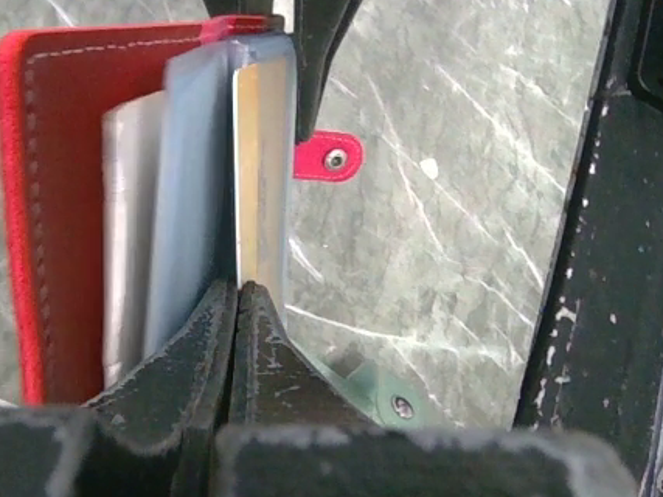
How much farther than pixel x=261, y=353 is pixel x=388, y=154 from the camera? ~226 mm.
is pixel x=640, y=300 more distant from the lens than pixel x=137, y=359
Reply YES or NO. YES.
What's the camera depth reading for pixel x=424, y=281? ~313 mm.
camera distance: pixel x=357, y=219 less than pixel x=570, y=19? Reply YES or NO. YES.
